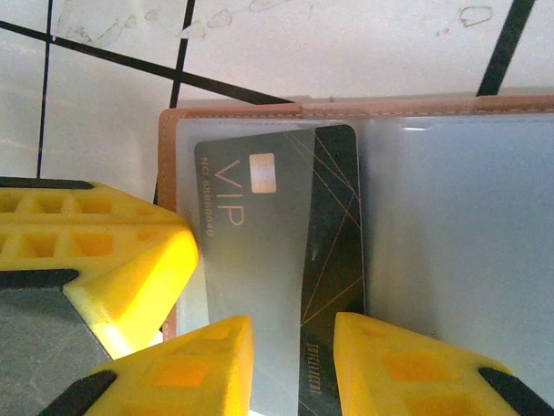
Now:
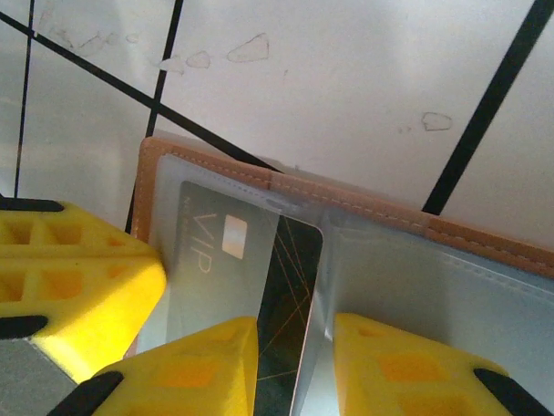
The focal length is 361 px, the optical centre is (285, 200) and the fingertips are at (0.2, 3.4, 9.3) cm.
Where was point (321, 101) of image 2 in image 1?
[349, 26]
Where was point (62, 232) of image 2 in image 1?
[92, 204]
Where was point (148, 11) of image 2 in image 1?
out of view
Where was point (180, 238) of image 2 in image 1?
[204, 202]
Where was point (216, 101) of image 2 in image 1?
[240, 55]
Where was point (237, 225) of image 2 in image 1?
[263, 161]
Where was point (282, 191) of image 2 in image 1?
[314, 118]
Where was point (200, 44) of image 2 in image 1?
[221, 3]
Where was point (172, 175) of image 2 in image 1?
[190, 139]
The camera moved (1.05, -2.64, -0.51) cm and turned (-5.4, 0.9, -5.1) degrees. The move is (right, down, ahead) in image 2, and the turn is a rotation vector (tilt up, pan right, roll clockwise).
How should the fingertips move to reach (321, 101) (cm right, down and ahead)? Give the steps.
Match in image 1: (349, 26)
Lens distortion: small
With the camera's turn undone = (349, 26) rotated by (5.4, -0.9, 5.1) degrees = (364, -11)
Parallax in y = -11 - 101 = -112 px
Pixels from centre = -11 - 200 = -211 px
Depth = (focal length × move down - pixels from centre × move ahead) / parallax = (361 × (-2.64) - (-211) × (-0.51)) / (-112) = (-953.04 - 107.61) / (-112) = -1060.65 / (-112) = 9.5 cm
Right of the camera = (x - centre x) × depth / focal length = (321 - 285) × 9.5 / 361 = 0.9 cm
Down from the camera = (y - centre y) × depth / focal length = (101 - 200) × 9.5 / 361 = -2.6 cm
From the fingertips = (right, down, depth) - fingertips = (0.9, -2.6, 9.5) - (0.2, 3.4, 9.3) = (0.7, -6.0, 0.2) cm
Between the fingers? no
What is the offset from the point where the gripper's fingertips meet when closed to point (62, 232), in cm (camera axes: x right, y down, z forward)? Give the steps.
Match in image 1: (92, 204)
Lens distortion: small
With the camera's turn undone = (92, 204) rotated by (5.4, -0.9, 5.1) degrees = (85, 152)
Parallax in y = 152 - 232 = -80 px
Pixels from centre = 152 - 200 = -48 px
Depth = (focal length × move down - pixels from centre × move ahead) / parallax = (361 × (-2.64) - (-48) × (-0.51)) / (-80) = (-953.04 - 24.48) / (-80) = -977.52 / (-80) = 12.2 cm
Right of the camera = (x - centre x) × depth / focal length = (62 - 285) × 12.2 / 361 = -7.5 cm
Down from the camera = (y - centre y) × depth / focal length = (232 - 200) × 12.2 / 361 = 1.1 cm
From the fingertips = (right, down, depth) - fingertips = (-7.5, 1.1, 12.2) - (0.2, 3.4, 9.3) = (-7.7, -2.3, 2.9) cm
Between the fingers? no
